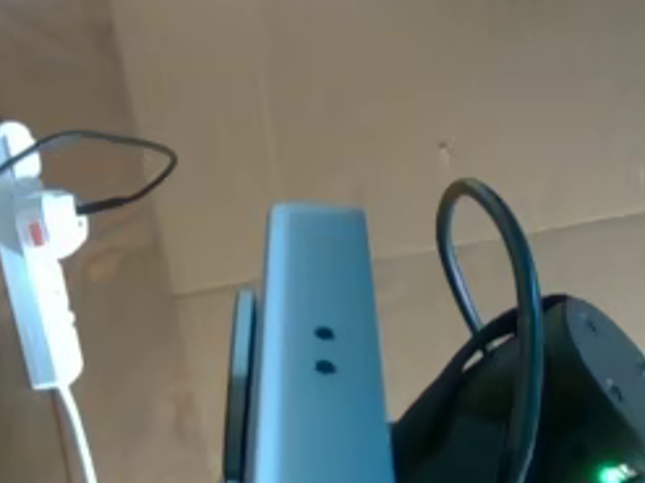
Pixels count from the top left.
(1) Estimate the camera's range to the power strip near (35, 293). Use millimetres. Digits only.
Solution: 633
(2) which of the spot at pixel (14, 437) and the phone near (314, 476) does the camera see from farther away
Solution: spot at pixel (14, 437)
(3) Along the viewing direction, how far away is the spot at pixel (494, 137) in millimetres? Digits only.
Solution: 1018
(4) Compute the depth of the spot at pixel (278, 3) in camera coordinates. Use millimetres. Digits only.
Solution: 1033
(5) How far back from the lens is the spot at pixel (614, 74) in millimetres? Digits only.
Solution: 990
